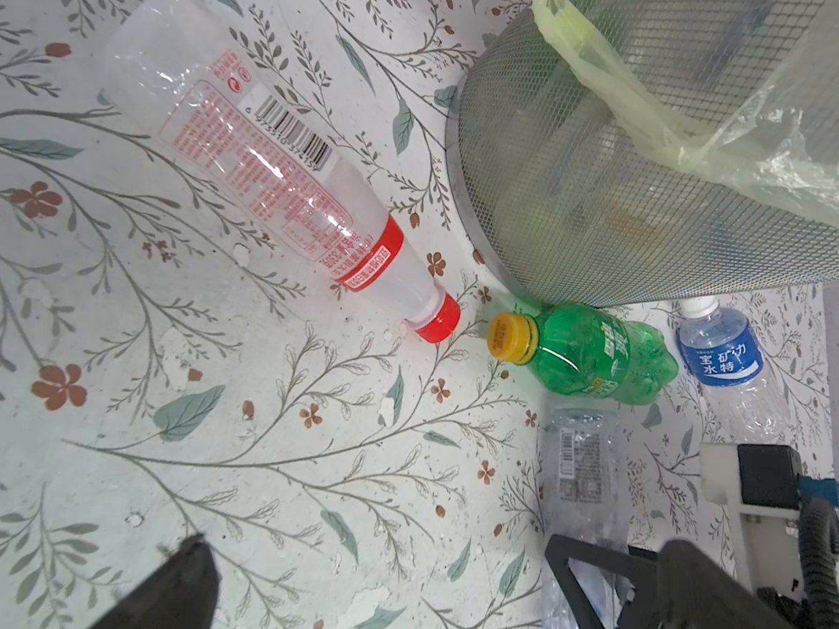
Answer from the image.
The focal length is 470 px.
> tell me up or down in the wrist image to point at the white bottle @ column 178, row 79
Up from the camera's view.
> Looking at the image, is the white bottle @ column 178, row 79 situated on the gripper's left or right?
Left.
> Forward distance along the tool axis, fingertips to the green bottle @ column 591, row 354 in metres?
0.199 meters in the pointing direction.
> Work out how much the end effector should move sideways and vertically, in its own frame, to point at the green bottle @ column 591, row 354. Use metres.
The gripper should go 0.094 meters to the right and 0.082 meters down.
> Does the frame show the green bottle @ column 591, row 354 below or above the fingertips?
In the frame, the green bottle @ column 591, row 354 is above the fingertips.
